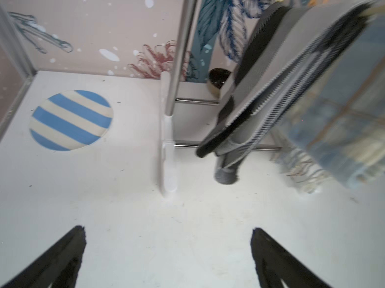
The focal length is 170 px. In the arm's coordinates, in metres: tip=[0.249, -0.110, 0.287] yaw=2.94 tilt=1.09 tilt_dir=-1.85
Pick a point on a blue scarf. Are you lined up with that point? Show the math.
Blue scarf: at (351, 111)
Where the gripper would land if it went straight down: (147, 256)
Error right in the picture ≈ 0.302 m
Error up in the picture ≈ 0.177 m
Picture right, in the arm's axes = (cos(yaw), sin(yaw)) = (cos(2.94), sin(2.94)) = (-0.980, 0.200)
Picture up, in the arm's axes = (-sin(yaw), cos(yaw)) = (-0.200, -0.980)
Move = error right × picture right + error up × picture up = 0.302 × (-0.980, 0.200) + 0.177 × (-0.200, -0.980) = (-0.331, -0.113) m
Goal = tip + move = (0.249, -0.110) + (-0.331, -0.113) = (-0.082, -0.223) m
Distance to move = √((-0.331)² + (-0.113)²) = 0.350 m
Lined up (within 0.02 m)? 0.350 ≥ 0.02, so no
